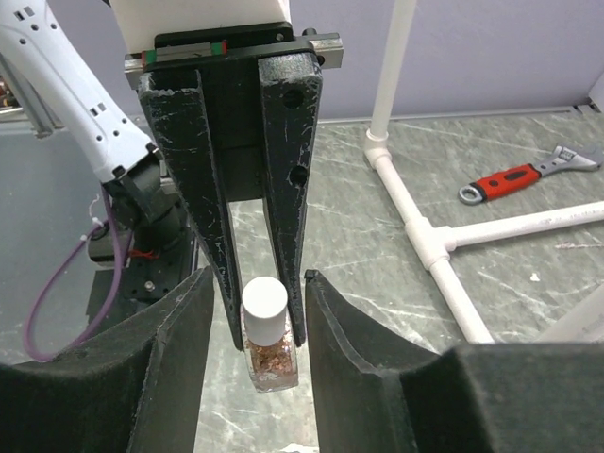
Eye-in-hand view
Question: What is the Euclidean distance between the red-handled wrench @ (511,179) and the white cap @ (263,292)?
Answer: 23.3 in

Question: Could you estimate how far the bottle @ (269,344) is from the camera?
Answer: 6.0 in

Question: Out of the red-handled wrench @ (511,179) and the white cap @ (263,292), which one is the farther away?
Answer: The red-handled wrench

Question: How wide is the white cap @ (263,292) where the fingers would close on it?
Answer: 0.6 in

